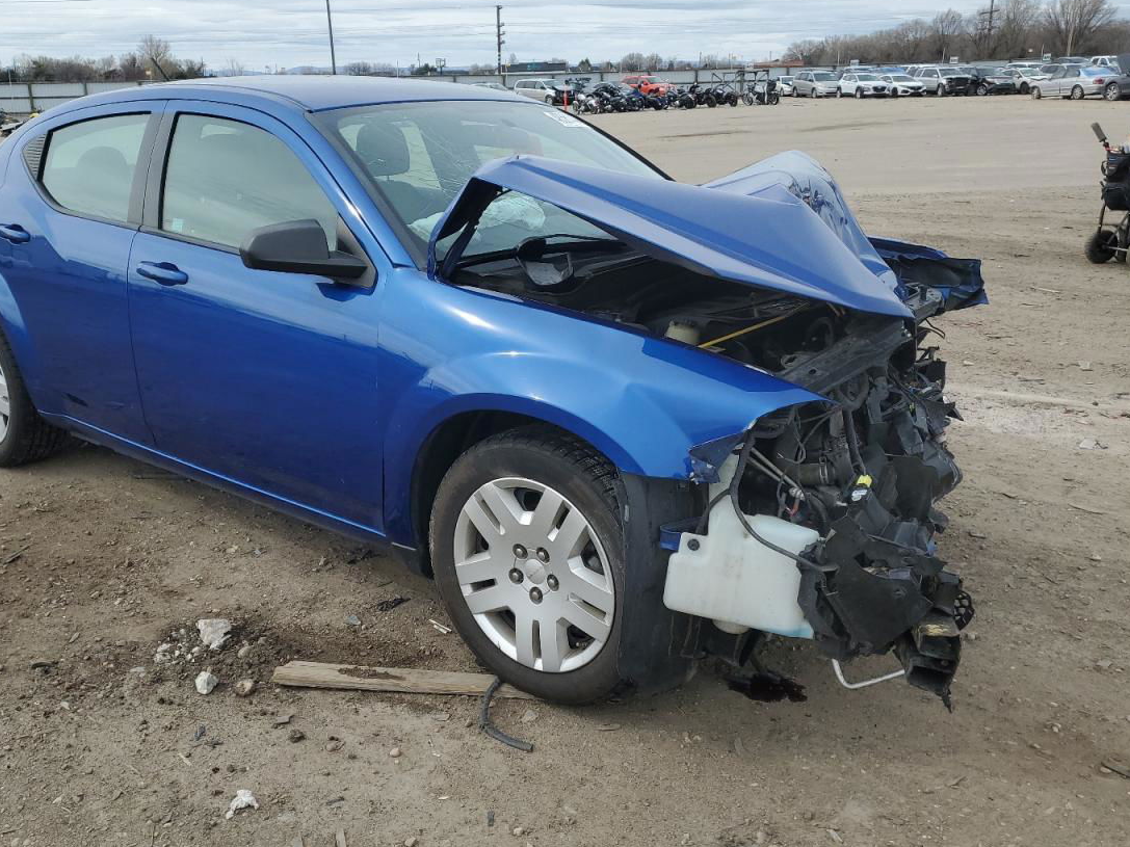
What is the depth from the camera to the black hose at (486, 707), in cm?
302.0
